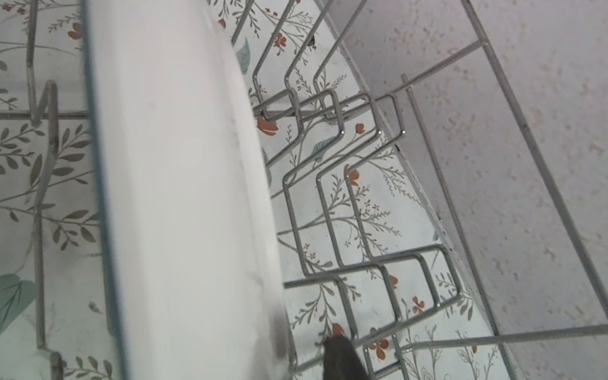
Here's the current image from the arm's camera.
Report the point-to-point distance between the surface at [349, 165] and the surface at [482, 132]. Use centimeters. -> approximately 13.5 centimetres
Can you see whether the surface at [436, 273] or the surface at [57, 165] is farther from the camera? -> the surface at [436, 273]
Is the surface at [14, 186] or is the surface at [482, 132] the farther one from the camera? -> the surface at [482, 132]
Estimate the camera's range to the surface at [298, 76]. Use centimeters. -> approximately 31.7 centimetres
What is the true 3D distance from the surface at [436, 273] to the surface at [434, 29] in centimeters? -> approximately 19.5 centimetres
What depth would a depth sensor at the camera report for the surface at [349, 165] in centimeters? -> approximately 31.8 centimetres
